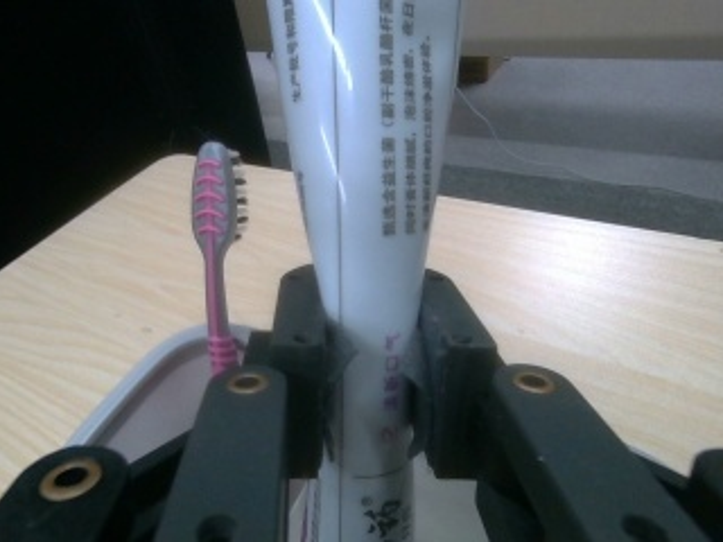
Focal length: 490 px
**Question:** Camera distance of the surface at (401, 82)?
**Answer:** Roughly 75 millimetres

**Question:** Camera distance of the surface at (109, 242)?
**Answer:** Roughly 402 millimetres

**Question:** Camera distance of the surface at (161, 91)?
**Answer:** Roughly 1189 millimetres

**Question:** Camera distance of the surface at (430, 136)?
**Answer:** Roughly 79 millimetres

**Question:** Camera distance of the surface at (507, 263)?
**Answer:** Roughly 327 millimetres

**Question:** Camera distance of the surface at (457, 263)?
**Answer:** Roughly 333 millimetres

